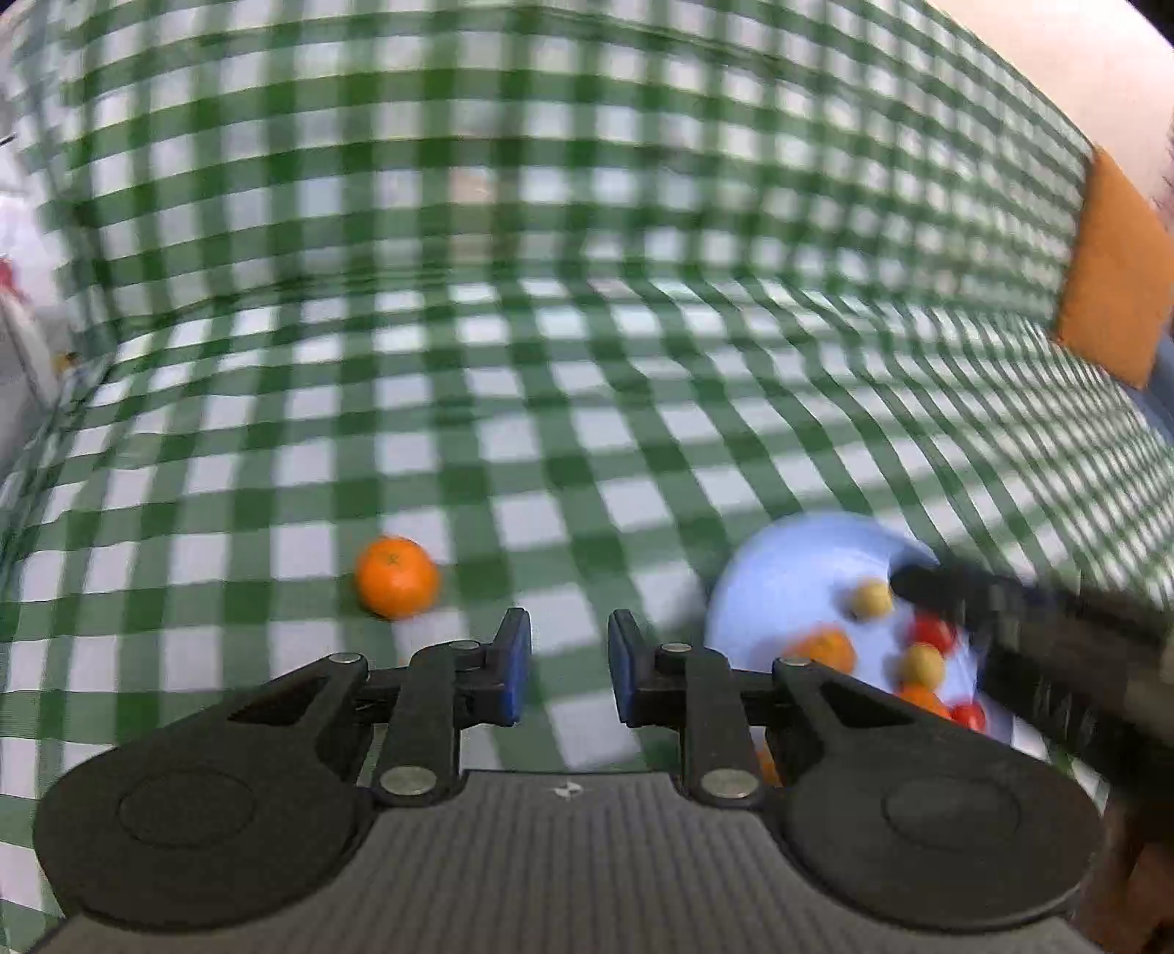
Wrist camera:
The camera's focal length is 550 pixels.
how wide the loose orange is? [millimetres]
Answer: About 41 mm
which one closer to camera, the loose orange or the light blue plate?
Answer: The loose orange
